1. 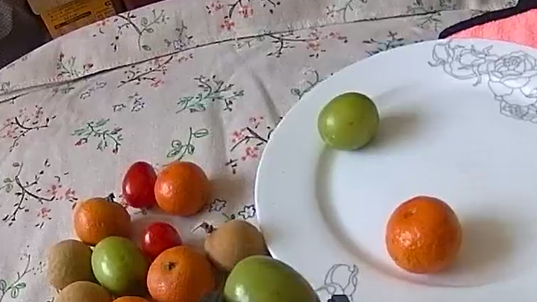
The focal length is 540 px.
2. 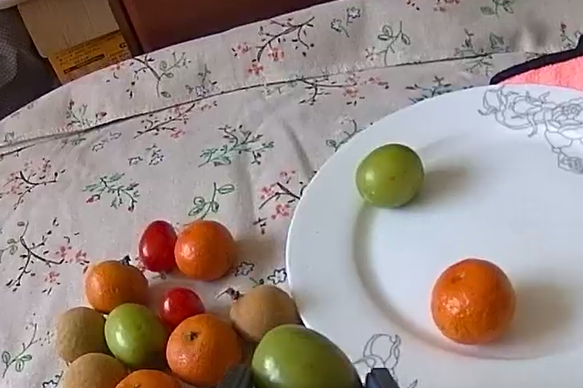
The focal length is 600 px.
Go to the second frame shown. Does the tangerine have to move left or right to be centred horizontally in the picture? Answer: left
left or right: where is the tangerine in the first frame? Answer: right
